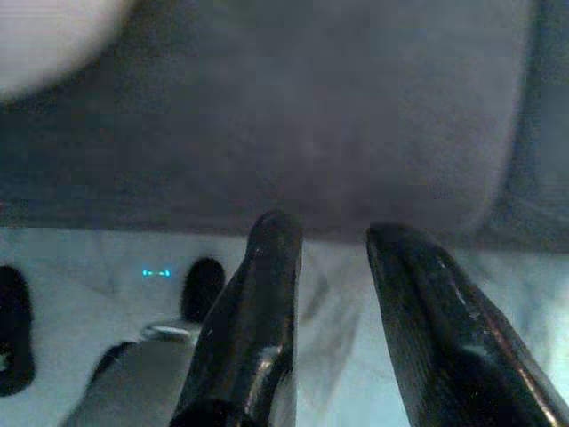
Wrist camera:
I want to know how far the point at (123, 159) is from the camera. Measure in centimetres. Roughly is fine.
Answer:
approximately 22 cm
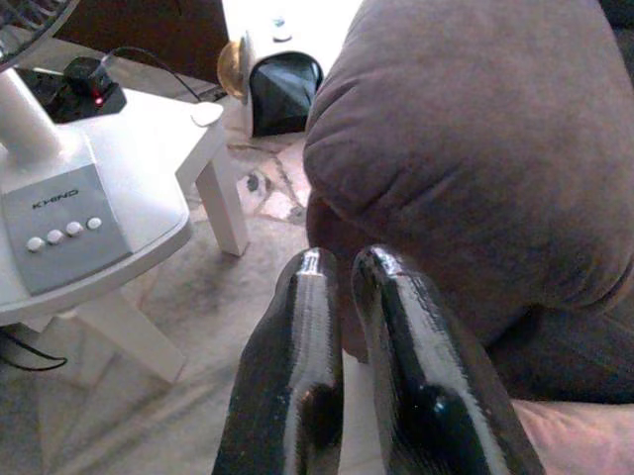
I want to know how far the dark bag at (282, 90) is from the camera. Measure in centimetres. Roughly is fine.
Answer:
approximately 104 cm
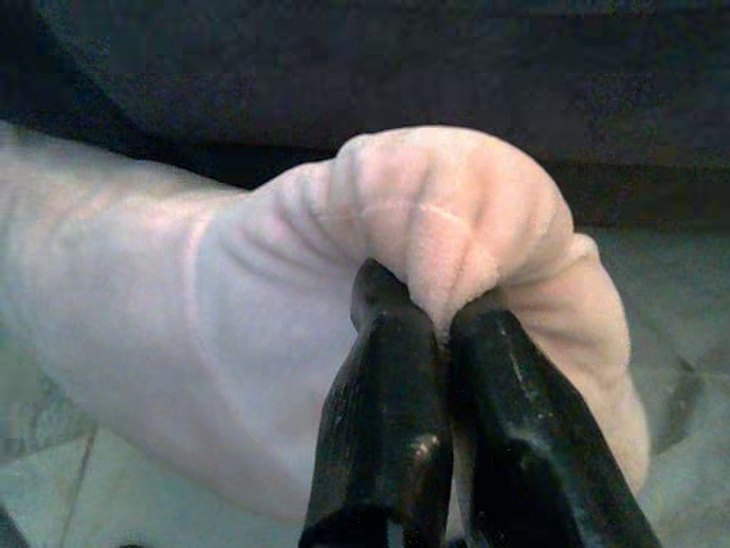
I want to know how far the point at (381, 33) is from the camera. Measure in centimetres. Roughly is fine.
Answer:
approximately 20 cm
